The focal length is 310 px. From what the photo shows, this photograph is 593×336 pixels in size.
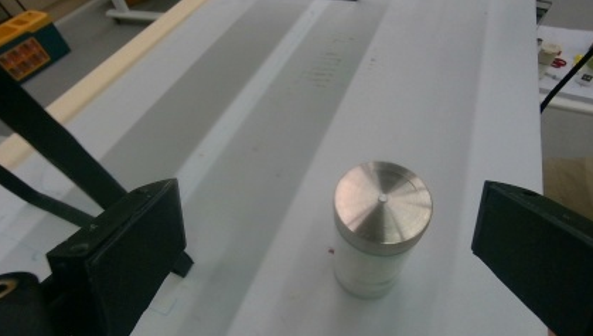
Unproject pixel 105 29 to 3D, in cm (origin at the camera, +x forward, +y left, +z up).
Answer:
(195.0, 122.2, 88.8)

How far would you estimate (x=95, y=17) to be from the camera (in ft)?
6.74

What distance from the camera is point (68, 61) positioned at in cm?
175.4

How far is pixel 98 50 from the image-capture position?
5.906 ft

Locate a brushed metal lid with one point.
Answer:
(381, 227)

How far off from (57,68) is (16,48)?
179mm

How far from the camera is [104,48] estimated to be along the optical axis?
180.0cm

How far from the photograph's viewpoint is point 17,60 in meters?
1.60

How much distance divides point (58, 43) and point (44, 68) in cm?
16.6

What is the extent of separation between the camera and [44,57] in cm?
170.1

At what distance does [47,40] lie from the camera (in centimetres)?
169.0

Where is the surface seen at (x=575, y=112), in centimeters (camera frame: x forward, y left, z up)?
(111.5, -101.7, 20.2)

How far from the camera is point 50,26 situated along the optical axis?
1679mm
